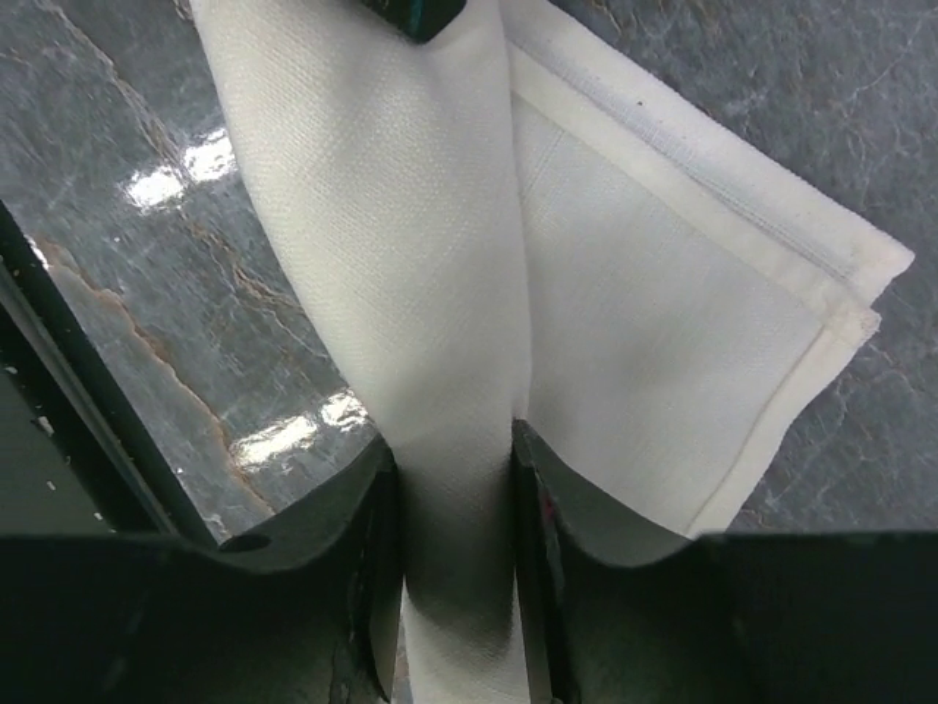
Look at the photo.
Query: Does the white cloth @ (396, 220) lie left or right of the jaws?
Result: left
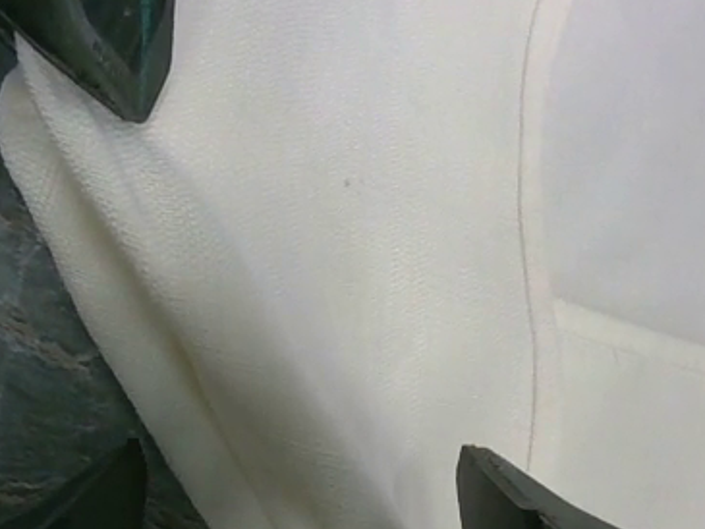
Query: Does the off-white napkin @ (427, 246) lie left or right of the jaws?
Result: right
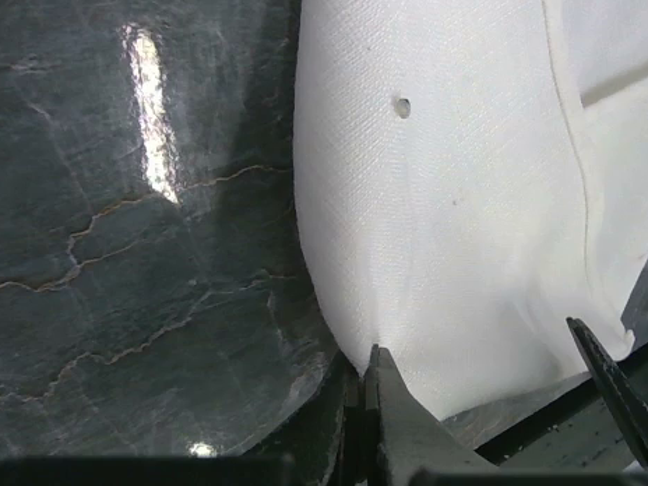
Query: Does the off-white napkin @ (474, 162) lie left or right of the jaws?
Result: right
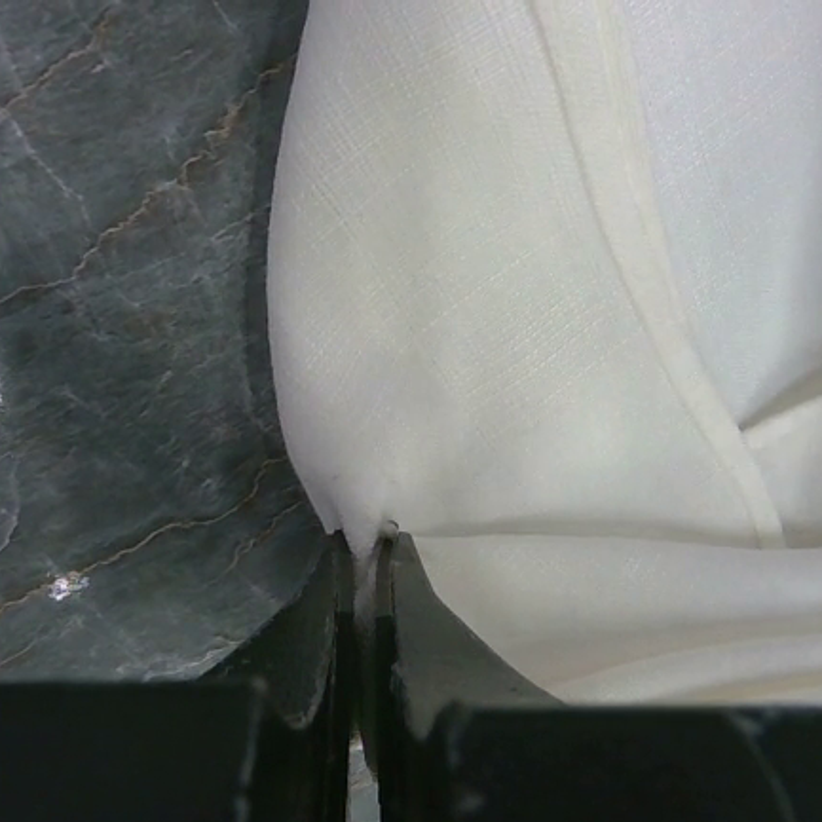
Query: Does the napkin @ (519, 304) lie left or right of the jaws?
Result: right
